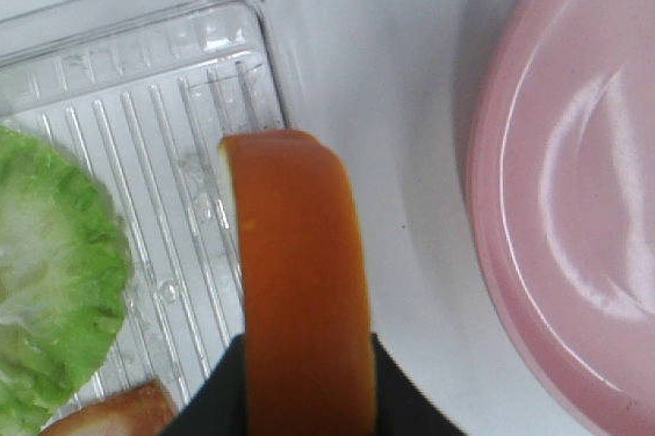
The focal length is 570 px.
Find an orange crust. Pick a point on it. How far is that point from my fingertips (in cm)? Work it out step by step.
Where the fingertips would meet: at (299, 374), depth: about 12.1 cm
Orange crust: at (310, 389), depth: about 7.9 cm
Forward = object depth - fingertip depth = 7.9 - 12.1 = -4.2 cm
Right of the fingertips: about 0.2 cm
Down from the fingertips: about -0.9 cm
Straight-line distance = sqrt(forward^2 + right^2 + down^2) = sqrt((-4.2)^2 + 0.2^2 + (-0.9)^2) = 4.3 cm
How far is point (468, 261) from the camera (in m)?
0.21
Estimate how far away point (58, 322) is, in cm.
21.7
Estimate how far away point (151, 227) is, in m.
0.22
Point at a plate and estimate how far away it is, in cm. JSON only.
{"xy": [571, 162], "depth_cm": 20.1}
